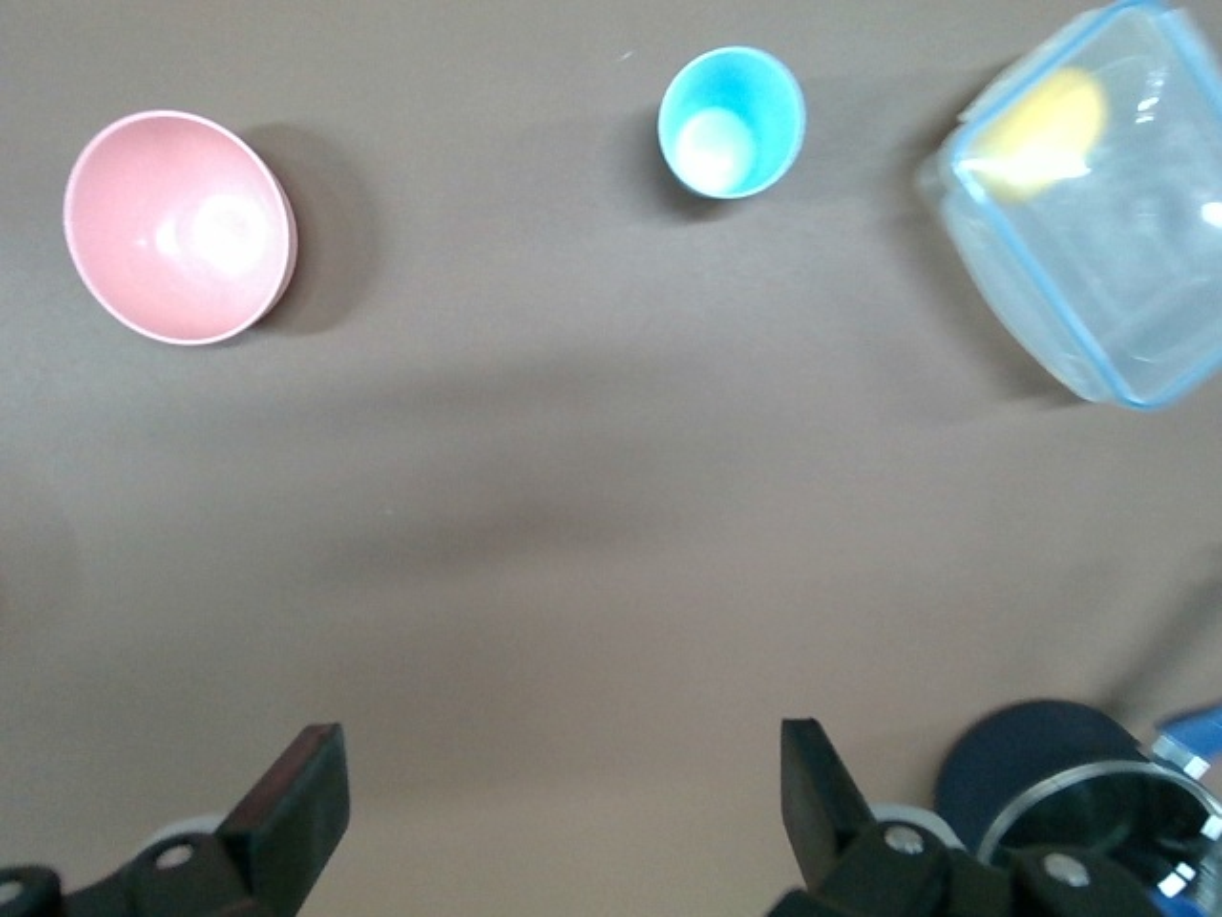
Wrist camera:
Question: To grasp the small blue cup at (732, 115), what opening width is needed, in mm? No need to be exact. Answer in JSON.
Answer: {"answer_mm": 84}

